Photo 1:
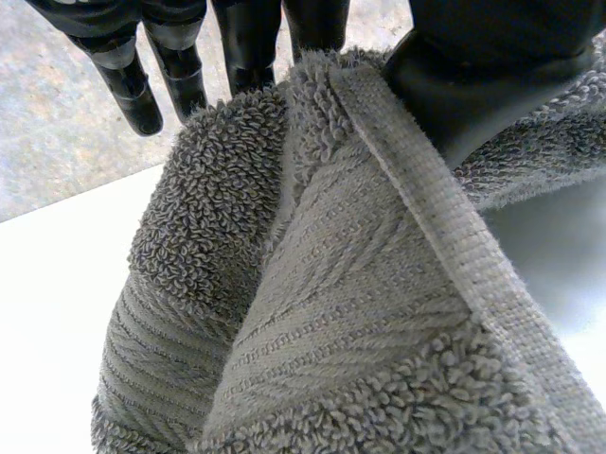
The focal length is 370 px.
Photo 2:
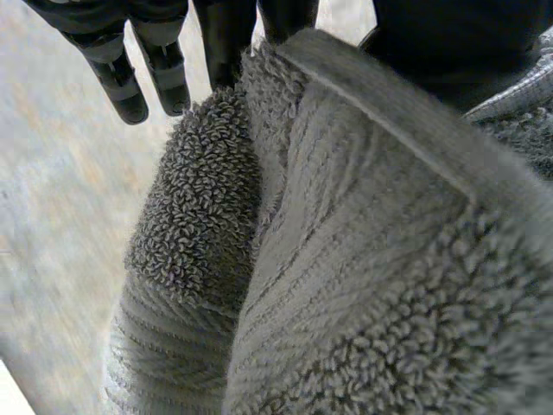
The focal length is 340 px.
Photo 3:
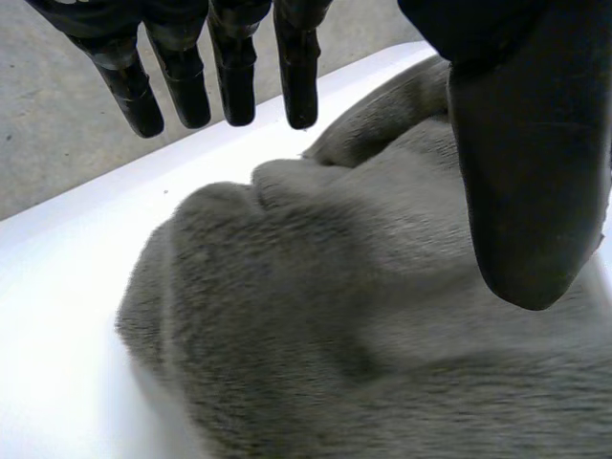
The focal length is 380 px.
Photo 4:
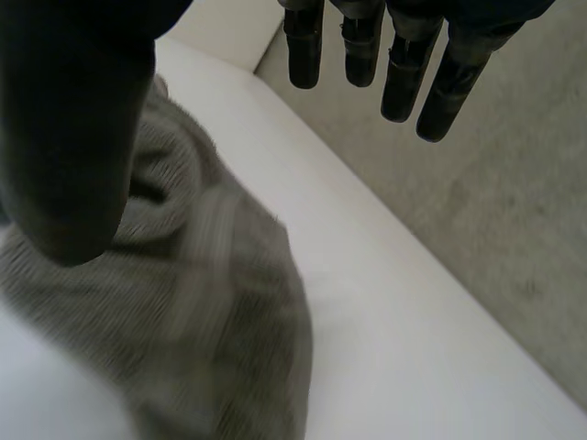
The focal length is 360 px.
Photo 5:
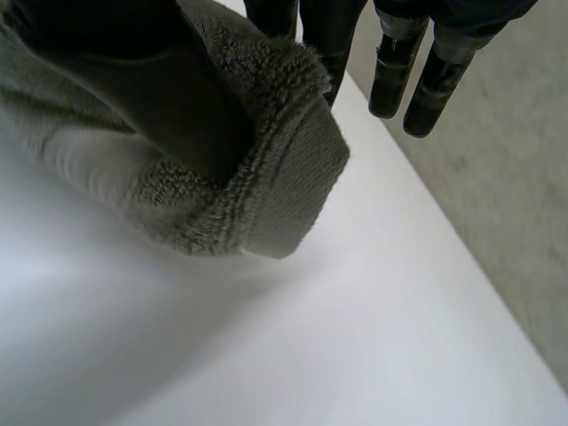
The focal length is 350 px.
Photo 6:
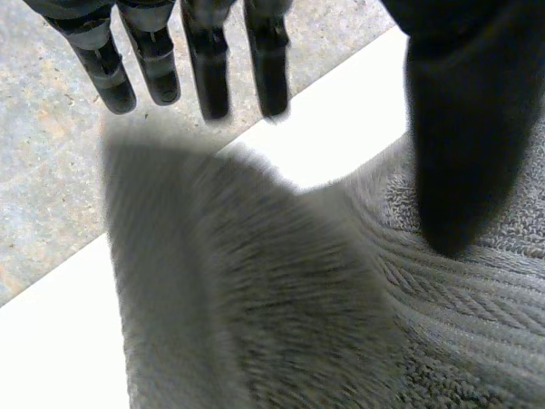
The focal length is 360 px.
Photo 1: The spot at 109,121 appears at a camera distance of 65.1 cm.
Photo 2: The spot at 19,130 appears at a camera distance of 58.3 cm.
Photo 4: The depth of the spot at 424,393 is 36.0 cm.
